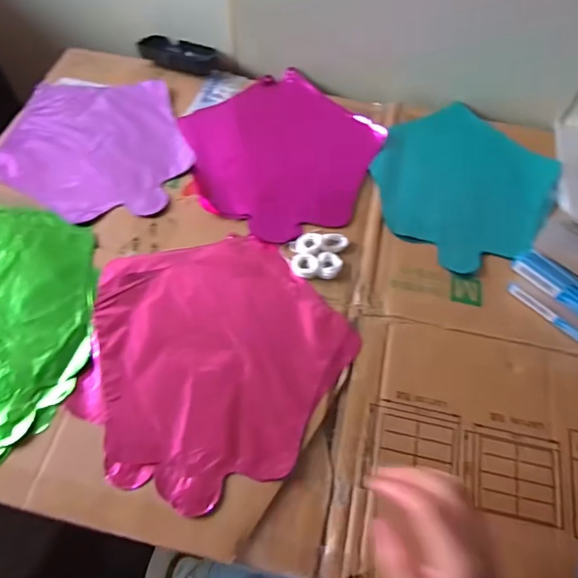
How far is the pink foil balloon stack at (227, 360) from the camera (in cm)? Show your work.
Opposite edges: (212, 243), (212, 511)
Actual size ≈ 25.6 cm
Size in pixels = 511 - 243 = 268 px
Focal length ≈ 470 px
Depth = focal length · actual size / size in pixels = 470 · 25.6 / 268 = 44.9 cm
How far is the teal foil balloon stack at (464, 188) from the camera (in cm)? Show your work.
Opposite edges: (384, 143), (537, 235)
Actual size ≈ 21.2 cm
Size in pixels = √((537 - 384)² + (235 - 143)²) = 179 px
Depth = focal length · actual size / size in pixels = 470 · 21.2 / 179 = 55.7 cm
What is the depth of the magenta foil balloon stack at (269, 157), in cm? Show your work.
Opposite edges: (185, 114), (350, 220)
Actual size ≈ 24.2 cm
Size in pixels = √((350 - 185)² + (220 - 114)²) = 196 px
Depth = focal length · actual size / size in pixels = 470 · 24.2 / 196 = 58.0 cm
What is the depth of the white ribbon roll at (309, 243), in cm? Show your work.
Opposite edges: (294, 242), (321, 242)
Actual size ≈ 3.0 cm
Size in pixels = 321 - 294 = 27 px
Depth = focal length · actual size / size in pixels = 470 · 3.0 / 27 = 52.2 cm
